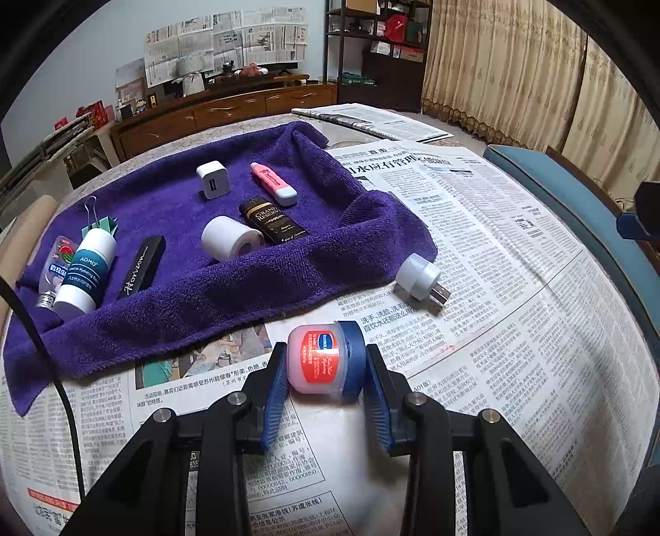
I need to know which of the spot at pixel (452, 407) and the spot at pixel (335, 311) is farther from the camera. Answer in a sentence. The spot at pixel (335, 311) is farther.
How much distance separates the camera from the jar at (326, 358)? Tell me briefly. Approximately 106 mm.
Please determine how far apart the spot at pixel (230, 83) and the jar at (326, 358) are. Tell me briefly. Somewhere around 2046 mm.
